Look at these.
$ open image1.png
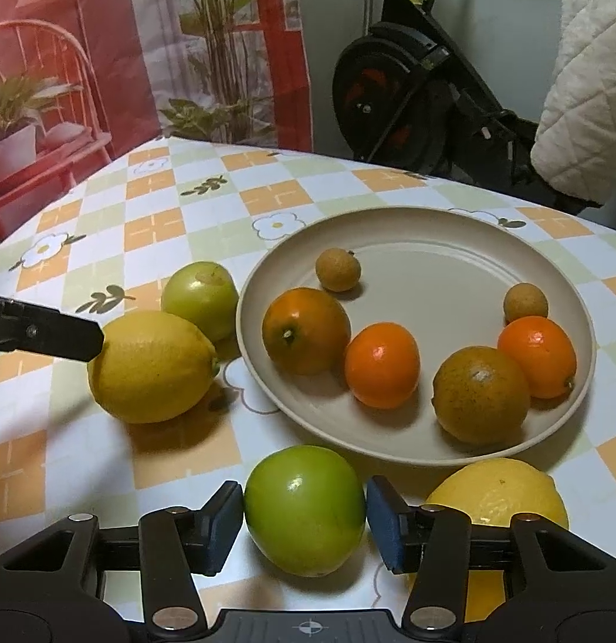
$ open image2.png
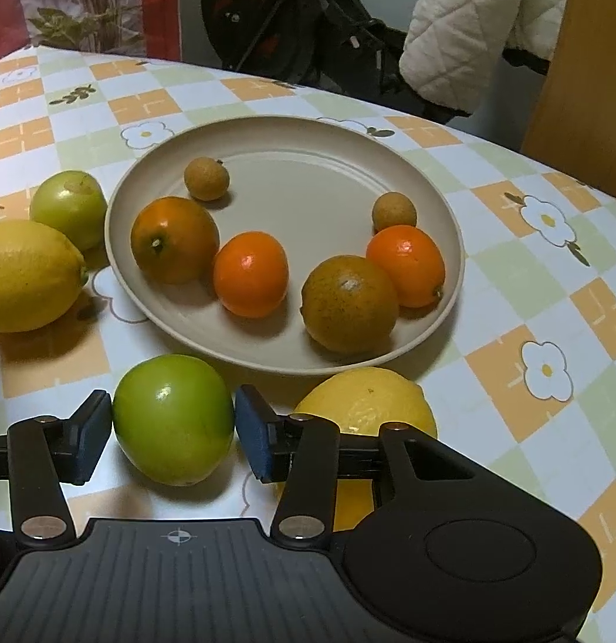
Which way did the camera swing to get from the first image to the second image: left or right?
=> Right
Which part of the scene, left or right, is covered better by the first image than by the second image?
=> Left
